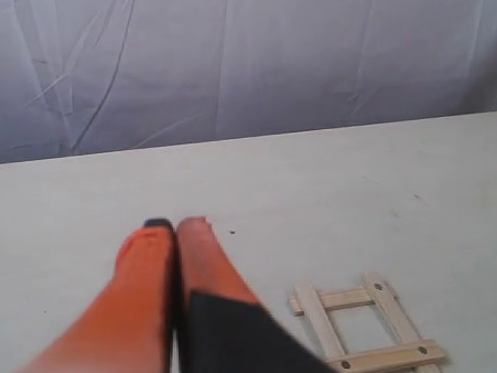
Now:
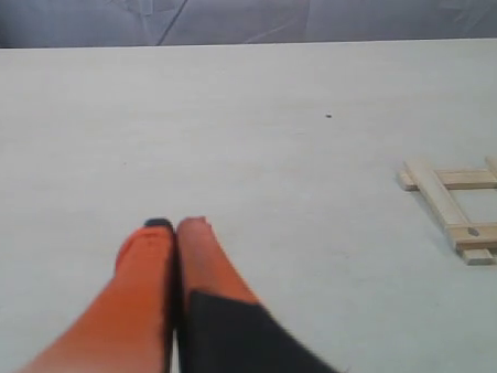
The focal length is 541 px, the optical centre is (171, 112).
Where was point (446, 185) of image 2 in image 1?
[328, 309]
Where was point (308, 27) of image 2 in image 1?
[219, 114]
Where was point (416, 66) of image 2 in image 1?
[310, 164]
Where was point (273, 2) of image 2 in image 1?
[186, 96]
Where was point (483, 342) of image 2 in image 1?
out of view
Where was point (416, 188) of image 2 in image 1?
[302, 313]
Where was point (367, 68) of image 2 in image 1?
[268, 170]
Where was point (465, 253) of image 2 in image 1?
out of view
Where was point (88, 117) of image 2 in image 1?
[10, 255]
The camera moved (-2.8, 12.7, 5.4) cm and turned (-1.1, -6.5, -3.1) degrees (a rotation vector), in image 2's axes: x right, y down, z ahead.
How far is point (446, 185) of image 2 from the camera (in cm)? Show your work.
Match in image 1: (328, 309)
Lens distortion: small
With the camera's turn undone = (328, 309) rotated by (1.1, 6.5, 3.1) degrees = (384, 315)
Shift in y = 315 - 185 = 130 px
Pixels from centre = 315 - 112 = 203 px
Depth = (focal length · move down - pixels from centre · move ahead) / shift = (541 · 12.7 - 203 · 5.4) / 130 = (6870.7 - 1096.2) / 130 = 5774.5 / 130 = 44.4 cm
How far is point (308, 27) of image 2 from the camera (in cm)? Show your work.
Match in image 1: (219, 114)
Lens distortion: small
With the camera's turn undone = (219, 114) rotated by (1.1, 6.5, 3.1) degrees = (282, 108)
Shift in y = 108 - 27 = 81 px
Pixels from centre = 108 - 112 = -4 px
Depth = (focal length · move down - pixels from centre · move ahead) / shift = (541 · 12.7 - (-4) · 5.4) / 81 = (6870.7 - (-21.6)) / 81 = 6892.3 / 81 = 85.1 cm
